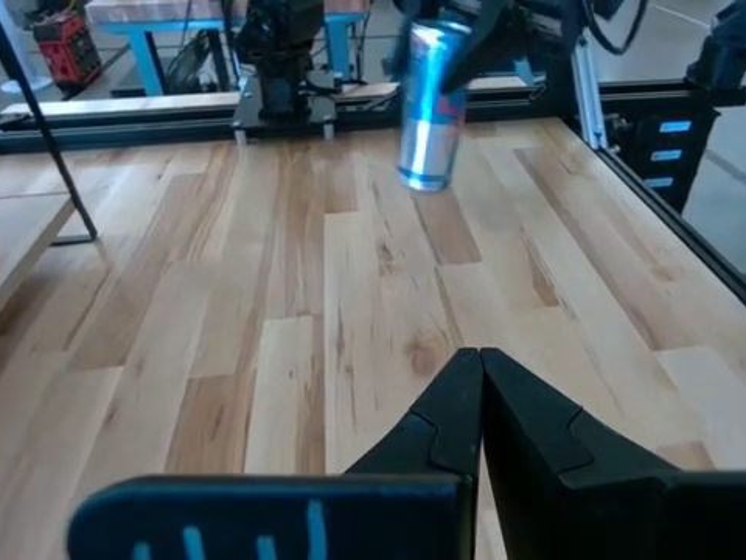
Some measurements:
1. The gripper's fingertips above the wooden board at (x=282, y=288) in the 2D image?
no
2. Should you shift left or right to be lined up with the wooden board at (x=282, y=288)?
left
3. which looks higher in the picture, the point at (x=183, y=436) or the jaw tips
the jaw tips
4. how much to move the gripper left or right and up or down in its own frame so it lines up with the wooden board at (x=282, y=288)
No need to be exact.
left: 5in; down: 3in
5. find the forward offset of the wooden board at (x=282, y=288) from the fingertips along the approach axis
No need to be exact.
11in
